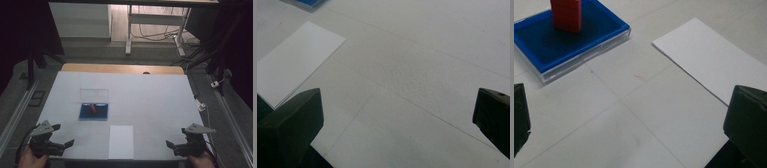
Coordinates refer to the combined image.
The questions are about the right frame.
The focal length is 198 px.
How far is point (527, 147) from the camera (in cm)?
18.0
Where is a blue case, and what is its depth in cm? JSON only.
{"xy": [557, 43], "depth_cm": 23.1}
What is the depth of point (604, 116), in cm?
20.6
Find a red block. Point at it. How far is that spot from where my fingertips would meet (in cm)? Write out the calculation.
Where the fingertips would meet: pixel (621, 100), depth ≈ 10.8 cm
Red block: pixel (567, 14), depth ≈ 22.3 cm
Ahead = object depth − fingertip depth = 22.3 − 10.8 = 11.5 cm
Right of the fingertips ≈ -5.7 cm
Down from the fingertips ≈ -10.4 cm
Total distance = √(ahead² + right² + down²) = √(11.5² + (-5.7)² + (-10.4)²) = 16.5 cm
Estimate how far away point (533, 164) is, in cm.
17.3
